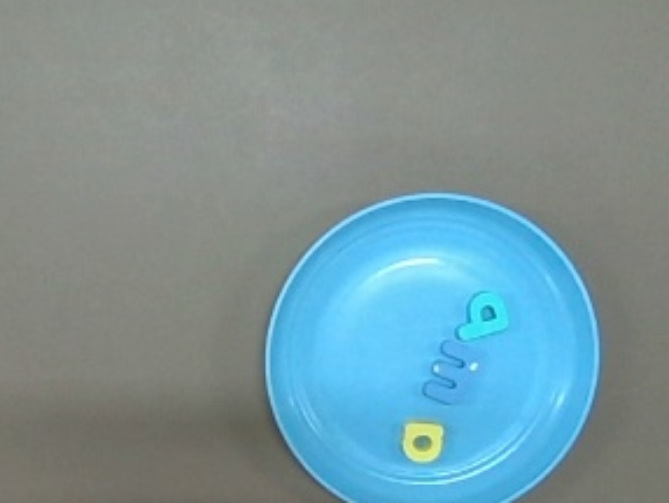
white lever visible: False.
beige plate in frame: False.
viewer distance to the point at x=264, y=29: 0.55 m.
the point at x=54, y=164 distance from viewpoint: 0.54 m.
blue plate pixel: x=348, y=392
